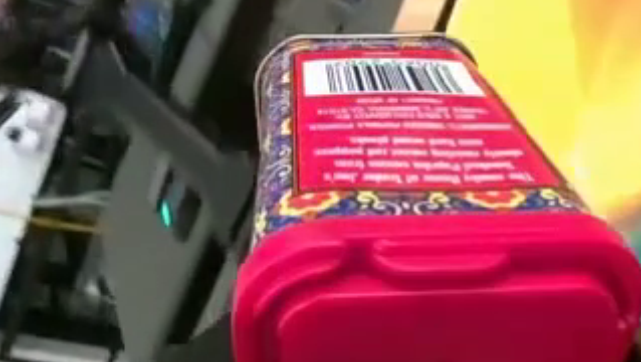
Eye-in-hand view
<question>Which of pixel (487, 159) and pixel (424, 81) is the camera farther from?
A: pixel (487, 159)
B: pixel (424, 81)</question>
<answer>B</answer>
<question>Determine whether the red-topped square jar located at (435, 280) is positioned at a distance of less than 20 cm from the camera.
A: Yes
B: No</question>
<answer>A</answer>
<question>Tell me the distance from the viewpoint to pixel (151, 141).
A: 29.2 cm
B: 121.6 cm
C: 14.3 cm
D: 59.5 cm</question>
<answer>D</answer>
